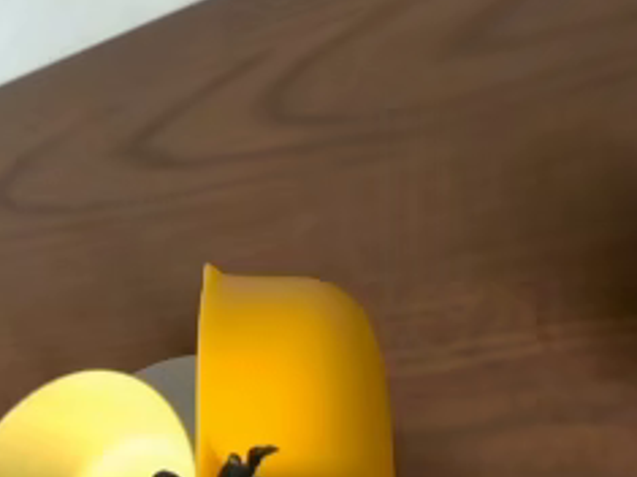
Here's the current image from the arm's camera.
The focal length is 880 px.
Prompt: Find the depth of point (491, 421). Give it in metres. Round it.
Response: Somewhere near 0.34 m.

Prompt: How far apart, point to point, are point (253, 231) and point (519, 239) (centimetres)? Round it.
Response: They're about 13 cm apart.

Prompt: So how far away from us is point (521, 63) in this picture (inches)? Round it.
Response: Approximately 16 in.

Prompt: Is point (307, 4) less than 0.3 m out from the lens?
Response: no

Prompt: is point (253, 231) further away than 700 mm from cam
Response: no

